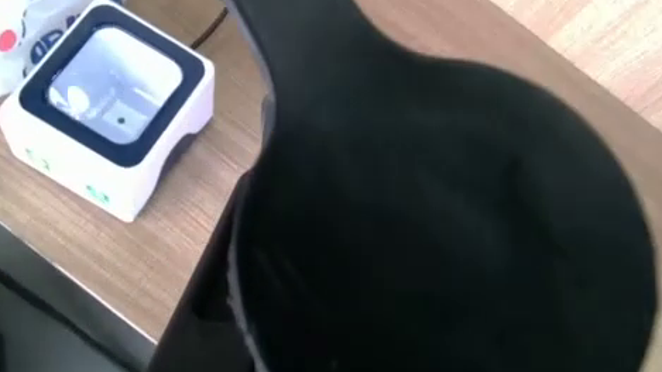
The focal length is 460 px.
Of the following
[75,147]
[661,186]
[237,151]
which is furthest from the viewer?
[661,186]

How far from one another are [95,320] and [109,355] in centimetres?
7.6

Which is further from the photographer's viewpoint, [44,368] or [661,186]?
[44,368]

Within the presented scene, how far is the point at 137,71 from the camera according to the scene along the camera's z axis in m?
0.314

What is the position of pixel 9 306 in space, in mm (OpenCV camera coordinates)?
(-616, 231, 829)

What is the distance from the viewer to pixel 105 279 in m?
0.303

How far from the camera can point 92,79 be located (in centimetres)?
29.9

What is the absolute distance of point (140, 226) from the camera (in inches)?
12.81

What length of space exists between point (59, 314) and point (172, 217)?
71.1 centimetres

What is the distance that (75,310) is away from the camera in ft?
2.869

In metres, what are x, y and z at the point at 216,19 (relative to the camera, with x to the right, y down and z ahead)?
(-0.103, -0.150, 0.412)

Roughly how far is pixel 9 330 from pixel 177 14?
2.482 ft

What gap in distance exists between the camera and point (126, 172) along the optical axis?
287 millimetres

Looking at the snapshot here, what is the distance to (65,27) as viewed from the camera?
0.316 m

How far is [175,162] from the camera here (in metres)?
0.356

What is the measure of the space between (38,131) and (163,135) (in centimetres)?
7.5

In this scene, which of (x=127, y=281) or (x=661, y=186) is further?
(x=661, y=186)

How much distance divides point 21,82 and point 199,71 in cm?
12.0

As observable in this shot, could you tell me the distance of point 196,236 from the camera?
13.22 inches

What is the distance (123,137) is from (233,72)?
0.138m

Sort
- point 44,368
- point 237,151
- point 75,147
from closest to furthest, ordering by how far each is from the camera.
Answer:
point 75,147
point 237,151
point 44,368

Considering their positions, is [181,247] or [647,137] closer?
[181,247]

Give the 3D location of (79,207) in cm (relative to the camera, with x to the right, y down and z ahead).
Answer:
(-17.9, 1.5, 31.6)
